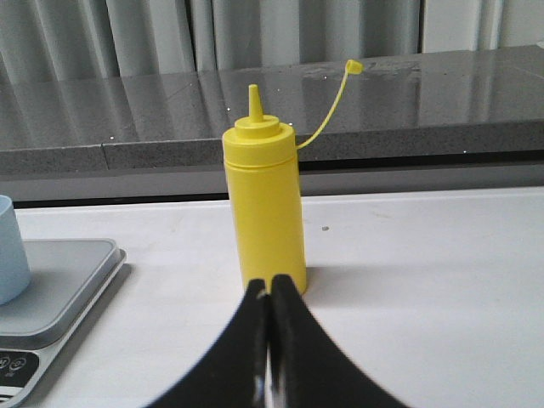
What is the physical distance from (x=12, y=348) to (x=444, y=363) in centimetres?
34.6

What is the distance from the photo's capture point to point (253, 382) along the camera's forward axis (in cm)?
6.7

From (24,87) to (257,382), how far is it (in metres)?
1.29

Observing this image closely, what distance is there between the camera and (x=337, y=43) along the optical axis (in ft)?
3.70

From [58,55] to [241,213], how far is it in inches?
42.43

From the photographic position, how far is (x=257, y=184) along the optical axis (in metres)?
0.33

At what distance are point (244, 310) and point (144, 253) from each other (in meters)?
0.44

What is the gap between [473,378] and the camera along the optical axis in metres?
0.30

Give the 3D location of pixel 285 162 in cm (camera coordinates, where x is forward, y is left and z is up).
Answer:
(33.5, -1.3, 2.5)

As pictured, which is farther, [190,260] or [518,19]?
[518,19]

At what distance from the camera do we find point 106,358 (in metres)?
0.36

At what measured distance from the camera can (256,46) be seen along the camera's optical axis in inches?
45.80

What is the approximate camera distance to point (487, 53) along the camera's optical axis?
3.242 feet

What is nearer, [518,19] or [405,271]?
[405,271]

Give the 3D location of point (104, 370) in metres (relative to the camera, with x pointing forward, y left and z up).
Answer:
(0.347, 0.135, -0.144)

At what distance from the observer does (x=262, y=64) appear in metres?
1.19

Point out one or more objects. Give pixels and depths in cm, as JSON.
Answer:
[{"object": "tether", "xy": [352, 65], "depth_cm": 34.3}, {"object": "bottle", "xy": [263, 209], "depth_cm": 34.5}]
